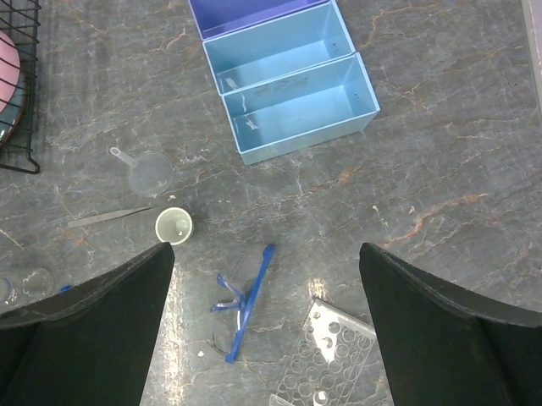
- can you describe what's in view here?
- a grey marble-patterned surface is seen from above, with an open light blue box that has two compartments near the top and a black wire rack at the left edge. scattered below are a small white cup, a little clear funnel, a thin metal tool, some blue plastic pieces and a clear plate with round holes. two dark gripper fingers come in from the bottom corners.
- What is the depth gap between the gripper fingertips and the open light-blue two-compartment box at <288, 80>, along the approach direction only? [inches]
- Something like 11.4 inches.
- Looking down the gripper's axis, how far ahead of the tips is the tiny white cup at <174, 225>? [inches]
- Looks like 6.7 inches.
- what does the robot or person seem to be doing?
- probably tidying up small lab-style items
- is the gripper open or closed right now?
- it's open
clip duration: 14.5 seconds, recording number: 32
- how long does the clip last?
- the clip lasts 14.5 seconds.
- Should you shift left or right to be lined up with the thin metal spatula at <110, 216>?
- Left, that's it.
